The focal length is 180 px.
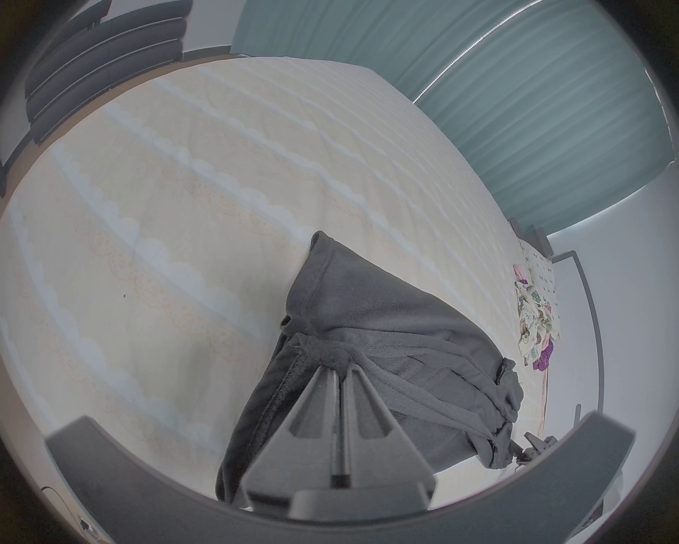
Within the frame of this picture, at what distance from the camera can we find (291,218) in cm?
14.5

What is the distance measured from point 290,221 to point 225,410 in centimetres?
13.9

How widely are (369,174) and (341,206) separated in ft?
0.287

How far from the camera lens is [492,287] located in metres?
0.356

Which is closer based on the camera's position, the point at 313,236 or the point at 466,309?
the point at 313,236

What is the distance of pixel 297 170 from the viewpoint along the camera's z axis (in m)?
0.167

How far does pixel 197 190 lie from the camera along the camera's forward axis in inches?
4.40

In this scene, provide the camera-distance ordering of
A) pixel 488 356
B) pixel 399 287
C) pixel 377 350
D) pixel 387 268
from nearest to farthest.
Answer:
pixel 377 350
pixel 399 287
pixel 387 268
pixel 488 356

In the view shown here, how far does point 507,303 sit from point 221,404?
0.646 m

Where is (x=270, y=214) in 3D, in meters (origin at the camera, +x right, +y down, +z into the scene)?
(-0.054, -0.045, 0.136)

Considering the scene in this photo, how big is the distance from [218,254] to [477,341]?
325 millimetres

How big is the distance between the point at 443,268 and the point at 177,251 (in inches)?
11.86

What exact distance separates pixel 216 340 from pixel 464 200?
0.600 meters

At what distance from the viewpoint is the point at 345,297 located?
13.2cm

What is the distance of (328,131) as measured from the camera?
221mm

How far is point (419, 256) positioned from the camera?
0.734ft

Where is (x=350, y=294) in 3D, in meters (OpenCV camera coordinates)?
(0.008, 0.016, 0.134)

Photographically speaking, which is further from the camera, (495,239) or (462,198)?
(495,239)

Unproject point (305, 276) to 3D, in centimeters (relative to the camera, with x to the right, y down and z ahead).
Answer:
(-2.4, 0.3, 12.7)

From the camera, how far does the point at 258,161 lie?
149 mm

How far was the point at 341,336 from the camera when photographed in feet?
0.402

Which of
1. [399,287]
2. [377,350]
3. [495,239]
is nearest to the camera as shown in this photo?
[377,350]

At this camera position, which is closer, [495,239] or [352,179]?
[352,179]
